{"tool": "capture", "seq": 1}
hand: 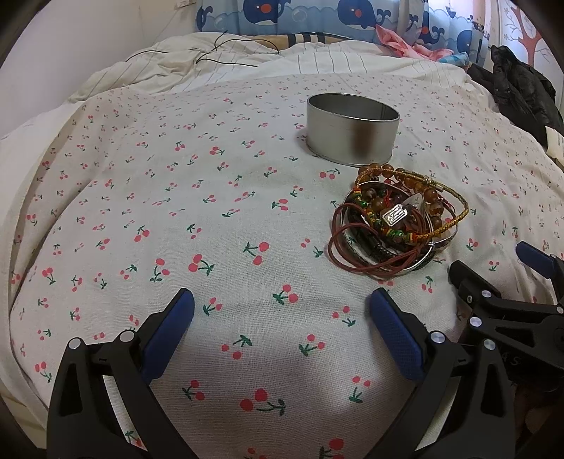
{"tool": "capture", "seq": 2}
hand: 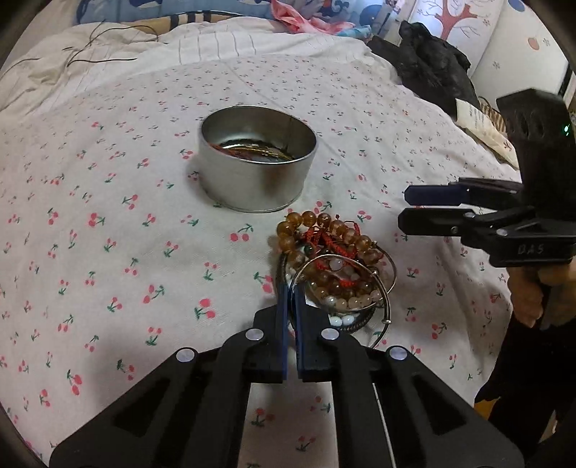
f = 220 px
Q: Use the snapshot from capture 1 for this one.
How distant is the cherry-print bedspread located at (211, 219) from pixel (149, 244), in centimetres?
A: About 5.1 centimetres apart.
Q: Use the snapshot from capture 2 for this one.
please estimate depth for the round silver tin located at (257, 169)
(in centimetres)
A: Its depth is about 14.3 centimetres.
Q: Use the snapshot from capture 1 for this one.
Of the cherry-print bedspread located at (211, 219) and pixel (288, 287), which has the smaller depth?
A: Going with pixel (288, 287).
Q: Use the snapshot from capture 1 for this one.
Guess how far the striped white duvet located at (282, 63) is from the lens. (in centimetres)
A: Somewhere near 53.8 centimetres.
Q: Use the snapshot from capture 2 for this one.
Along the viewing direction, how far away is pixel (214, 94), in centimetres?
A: Its depth is about 28.2 centimetres.
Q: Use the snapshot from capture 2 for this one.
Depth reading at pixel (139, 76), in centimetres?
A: It's 29.8 centimetres away.
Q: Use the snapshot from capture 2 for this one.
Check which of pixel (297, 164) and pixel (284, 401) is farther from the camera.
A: I'd go with pixel (297, 164).
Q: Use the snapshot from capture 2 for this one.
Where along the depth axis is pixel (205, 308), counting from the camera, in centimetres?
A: Looks like 11.9 centimetres.
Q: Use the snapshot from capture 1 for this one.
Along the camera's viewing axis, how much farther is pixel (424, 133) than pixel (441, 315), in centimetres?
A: The gap is 13.8 centimetres.
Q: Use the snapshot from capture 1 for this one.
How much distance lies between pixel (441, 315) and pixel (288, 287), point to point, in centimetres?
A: Around 9.4 centimetres.
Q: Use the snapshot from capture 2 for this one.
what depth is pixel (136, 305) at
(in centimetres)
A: About 11.5 centimetres.
